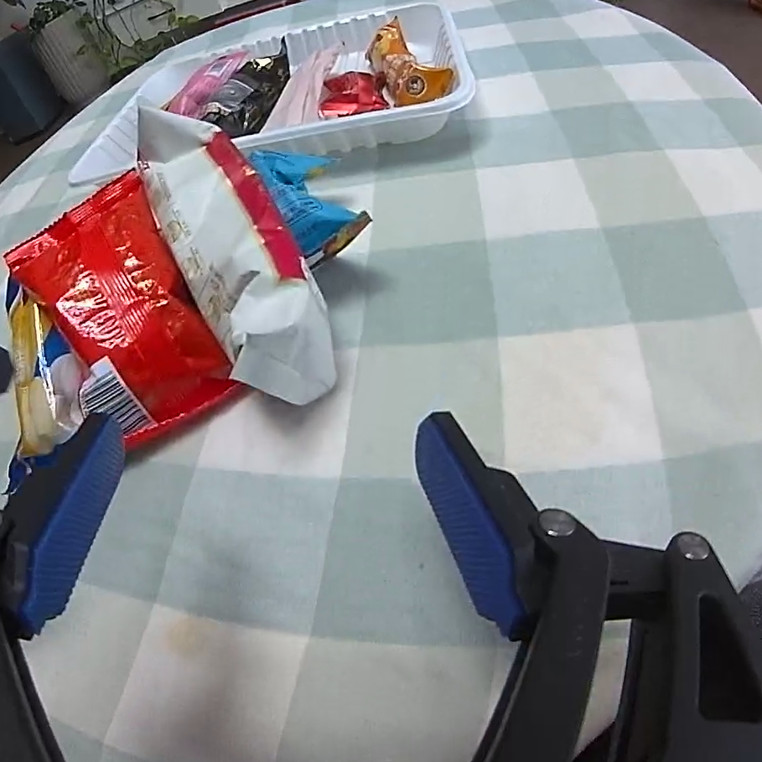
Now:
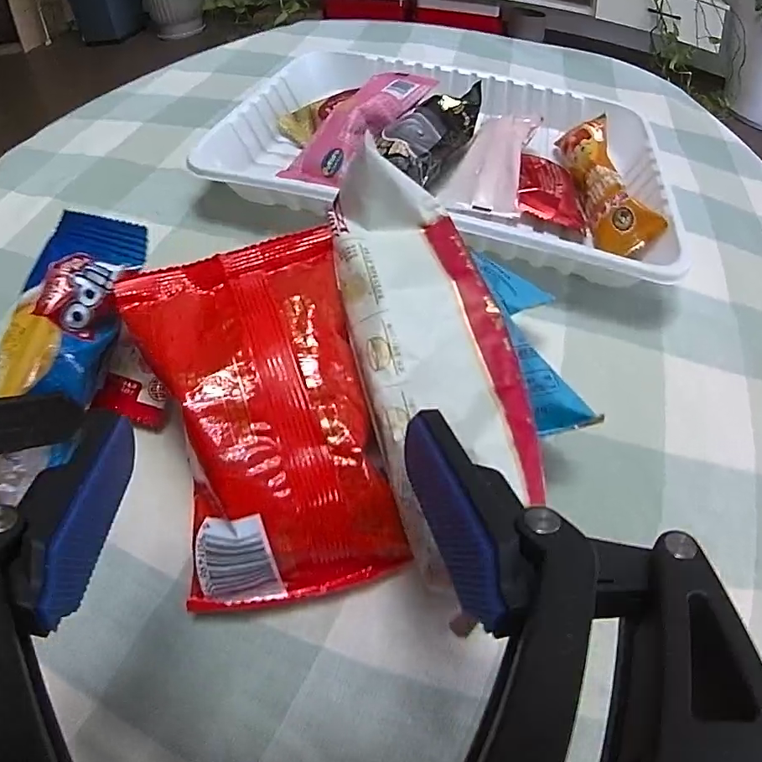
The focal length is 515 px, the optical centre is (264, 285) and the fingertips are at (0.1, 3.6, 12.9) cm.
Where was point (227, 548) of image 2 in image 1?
[93, 389]
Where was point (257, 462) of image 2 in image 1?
[102, 326]
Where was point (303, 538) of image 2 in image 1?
[146, 369]
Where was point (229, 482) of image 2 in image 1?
[86, 345]
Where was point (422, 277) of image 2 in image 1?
[199, 174]
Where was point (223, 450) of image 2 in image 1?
[80, 327]
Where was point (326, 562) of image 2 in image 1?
[167, 381]
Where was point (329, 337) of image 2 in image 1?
[144, 236]
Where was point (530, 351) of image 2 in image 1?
[289, 190]
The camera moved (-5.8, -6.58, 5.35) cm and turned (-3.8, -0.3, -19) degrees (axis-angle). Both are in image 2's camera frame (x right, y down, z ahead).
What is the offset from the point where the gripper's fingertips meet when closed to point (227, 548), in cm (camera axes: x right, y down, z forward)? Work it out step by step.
Same point in image 1: (93, 389)
Lens distortion: too large to triangulate
Depth by eye ≈ 12.5 cm
Right of the camera ≈ -1.0 cm
Down from the camera ≈ 7.1 cm
Offset = (right, down, depth) - fingertips = (-1.0, 7.1, 12.5) - (0.1, 3.6, 12.9) = (-1.1, 3.5, -0.4) cm
Between the fingers? no
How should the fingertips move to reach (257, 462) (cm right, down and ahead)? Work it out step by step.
Same point in image 1: (102, 326)
Lens distortion: small
Corrected for the turn = (102, 326) rotated by (3.8, 0.3, 19) degrees = (106, 238)
Parallax in y = 238 - 462 = -224 px
Pixels from centre = 238 - 285 = -47 px
Depth = (focal length * move down - pixels from centre * move ahead) / parallax = (515 * (-6.58) - (-47) * 5.35) / (-224) = (-3388.7 - (-251.45)) / (-224) = -3137.25 / (-224) = 14.0 cm
Right of the camera ≈ -0.2 cm
Down from the camera ≈ 5.0 cm
Offset = (right, down, depth) - fingertips = (-0.2, 5.0, 14.0) - (0.1, 3.6, 12.9) = (-0.3, 1.4, 1.1) cm
Between the fingers? maybe
